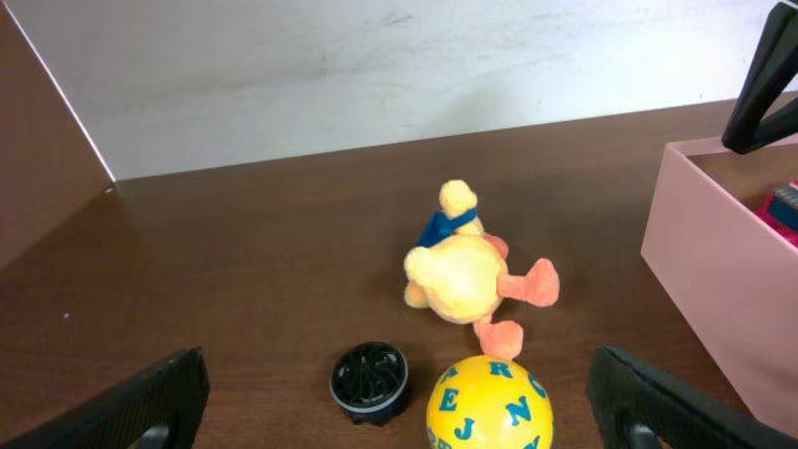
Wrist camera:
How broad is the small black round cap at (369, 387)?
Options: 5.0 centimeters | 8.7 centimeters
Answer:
5.0 centimeters
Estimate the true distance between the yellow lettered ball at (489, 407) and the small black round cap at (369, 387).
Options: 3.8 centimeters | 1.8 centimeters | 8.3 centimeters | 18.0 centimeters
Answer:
8.3 centimeters
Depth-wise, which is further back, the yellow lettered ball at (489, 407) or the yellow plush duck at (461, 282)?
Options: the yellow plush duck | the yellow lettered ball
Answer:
the yellow plush duck
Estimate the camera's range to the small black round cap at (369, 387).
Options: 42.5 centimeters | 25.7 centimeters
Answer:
25.7 centimeters
